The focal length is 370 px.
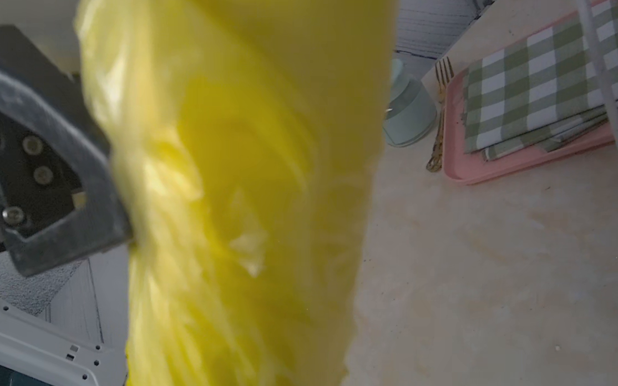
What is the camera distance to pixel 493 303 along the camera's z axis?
373 mm

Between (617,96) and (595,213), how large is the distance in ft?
0.38

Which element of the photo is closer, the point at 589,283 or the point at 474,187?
the point at 589,283

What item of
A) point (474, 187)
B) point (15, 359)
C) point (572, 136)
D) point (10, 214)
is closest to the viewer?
point (10, 214)

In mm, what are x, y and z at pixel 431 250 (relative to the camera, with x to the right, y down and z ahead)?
(129, 62, 448)

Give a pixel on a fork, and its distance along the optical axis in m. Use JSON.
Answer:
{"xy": [439, 117], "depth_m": 0.585}

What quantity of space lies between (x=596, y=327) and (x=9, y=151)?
1.260ft

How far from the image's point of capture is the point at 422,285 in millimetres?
426

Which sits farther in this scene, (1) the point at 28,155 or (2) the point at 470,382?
(2) the point at 470,382

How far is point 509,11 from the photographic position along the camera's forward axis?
0.64 meters

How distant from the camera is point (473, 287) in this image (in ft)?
1.29

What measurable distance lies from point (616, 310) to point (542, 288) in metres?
0.05

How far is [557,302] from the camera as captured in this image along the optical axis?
345 millimetres

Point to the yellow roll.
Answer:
(237, 221)

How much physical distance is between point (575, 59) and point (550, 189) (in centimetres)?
15.6

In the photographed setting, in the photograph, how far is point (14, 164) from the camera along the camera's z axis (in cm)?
8.5

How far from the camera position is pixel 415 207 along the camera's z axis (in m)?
0.50

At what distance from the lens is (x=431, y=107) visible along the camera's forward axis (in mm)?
573

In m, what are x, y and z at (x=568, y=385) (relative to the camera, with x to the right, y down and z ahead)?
(0.183, 0.132, 0.304)
